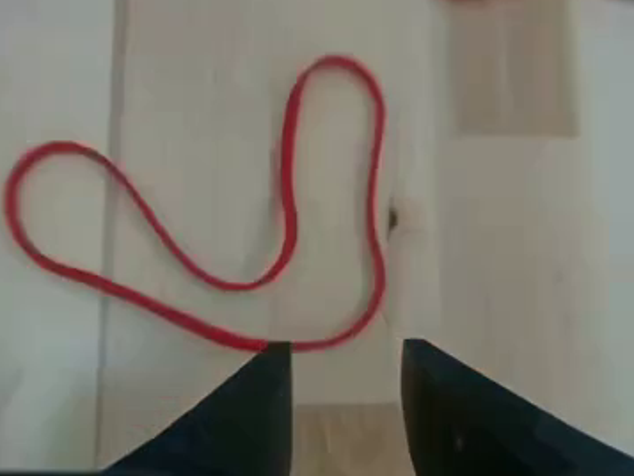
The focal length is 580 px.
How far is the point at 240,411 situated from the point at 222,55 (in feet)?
0.384

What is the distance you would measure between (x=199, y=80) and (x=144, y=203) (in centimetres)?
3.8

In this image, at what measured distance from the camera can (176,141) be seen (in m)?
0.157

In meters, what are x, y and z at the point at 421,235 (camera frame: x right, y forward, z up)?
(0.029, 0.159, 0.001)

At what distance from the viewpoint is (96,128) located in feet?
0.508

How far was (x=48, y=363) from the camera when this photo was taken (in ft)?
0.462

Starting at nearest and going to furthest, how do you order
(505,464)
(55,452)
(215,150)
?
(505,464) < (55,452) < (215,150)

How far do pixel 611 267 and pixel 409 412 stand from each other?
0.312 feet

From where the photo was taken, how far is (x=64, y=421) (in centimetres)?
13.8

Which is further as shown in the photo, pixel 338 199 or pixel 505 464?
pixel 338 199

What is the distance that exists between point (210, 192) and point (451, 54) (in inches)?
3.20

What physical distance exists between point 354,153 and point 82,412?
9.8 centimetres

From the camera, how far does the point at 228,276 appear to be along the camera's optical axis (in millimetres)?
151

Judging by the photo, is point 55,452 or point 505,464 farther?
point 55,452

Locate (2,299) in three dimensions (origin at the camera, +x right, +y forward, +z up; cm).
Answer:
(-8.0, 14.3, -1.6)

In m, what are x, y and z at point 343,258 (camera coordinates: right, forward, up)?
(0.007, 0.155, -0.006)

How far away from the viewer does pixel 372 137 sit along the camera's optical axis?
163 millimetres

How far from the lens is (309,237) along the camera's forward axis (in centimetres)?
15.5

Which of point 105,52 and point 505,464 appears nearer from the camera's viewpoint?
point 505,464

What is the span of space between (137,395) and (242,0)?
0.371 ft

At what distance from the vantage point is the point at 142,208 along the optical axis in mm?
151

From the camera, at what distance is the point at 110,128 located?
6.12 inches

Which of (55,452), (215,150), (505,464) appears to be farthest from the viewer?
(215,150)
